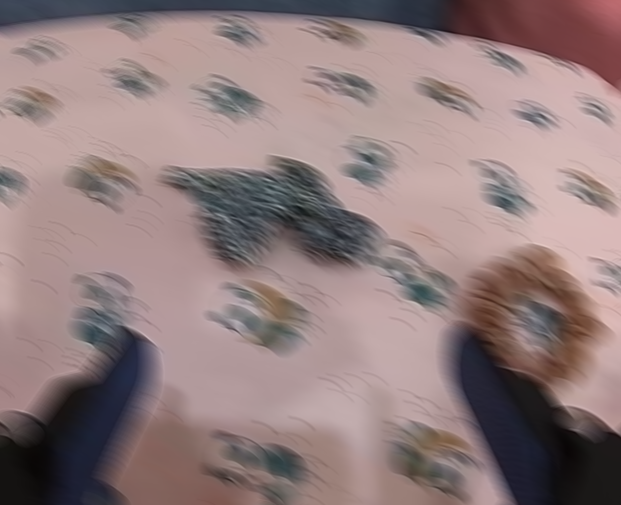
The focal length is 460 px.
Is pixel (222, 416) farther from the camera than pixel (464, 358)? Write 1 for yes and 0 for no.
1
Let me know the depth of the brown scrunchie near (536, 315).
It's 216 mm away.
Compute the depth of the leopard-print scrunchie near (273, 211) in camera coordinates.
Its depth is about 201 mm.
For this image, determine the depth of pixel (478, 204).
Depth: 246 mm.
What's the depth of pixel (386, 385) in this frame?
It's about 192 mm away.
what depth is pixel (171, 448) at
Somewhere near 169 mm.
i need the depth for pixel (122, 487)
158 mm from the camera.
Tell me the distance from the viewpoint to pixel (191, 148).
It's about 245 mm away.
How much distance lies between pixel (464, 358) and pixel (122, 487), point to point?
About 142 mm apart.
